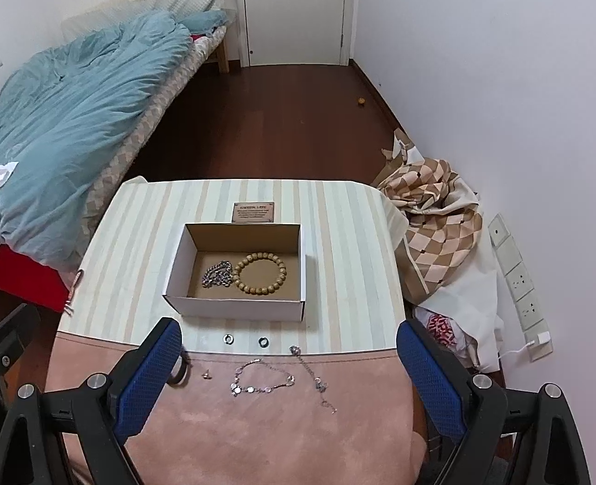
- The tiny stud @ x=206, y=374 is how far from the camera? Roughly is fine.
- The distance between the lens and the tiny stud @ x=206, y=374 is 34 centimeters.
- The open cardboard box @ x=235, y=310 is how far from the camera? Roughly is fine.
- The distance between the lens and the open cardboard box @ x=235, y=310 is 36 centimeters.
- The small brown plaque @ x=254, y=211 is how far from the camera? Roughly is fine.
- The distance between the lens and the small brown plaque @ x=254, y=211 is 51 centimeters.
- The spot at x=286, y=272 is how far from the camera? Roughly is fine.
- The distance between the lens and the spot at x=286, y=272 is 44 centimeters.
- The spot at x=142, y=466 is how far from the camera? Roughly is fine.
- The distance between the lens and the spot at x=142, y=466 is 25 centimeters.
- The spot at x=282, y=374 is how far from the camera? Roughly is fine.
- The distance between the lens and the spot at x=282, y=374 is 35 centimeters.
